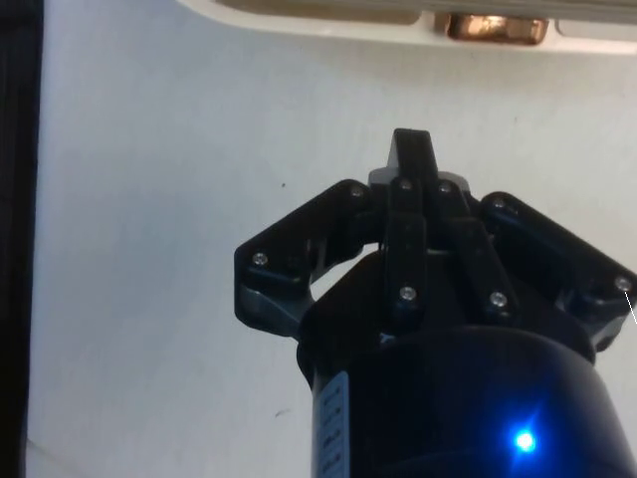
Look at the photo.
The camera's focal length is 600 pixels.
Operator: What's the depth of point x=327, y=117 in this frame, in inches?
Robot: approx. 17.1 in
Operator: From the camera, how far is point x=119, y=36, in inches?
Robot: approx. 16.4 in
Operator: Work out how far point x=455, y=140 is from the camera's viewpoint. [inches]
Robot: approx. 17.3 in
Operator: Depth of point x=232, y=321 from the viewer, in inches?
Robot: approx. 20.0 in
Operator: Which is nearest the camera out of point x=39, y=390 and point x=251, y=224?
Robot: point x=251, y=224
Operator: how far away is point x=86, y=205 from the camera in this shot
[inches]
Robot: approx. 18.4 in
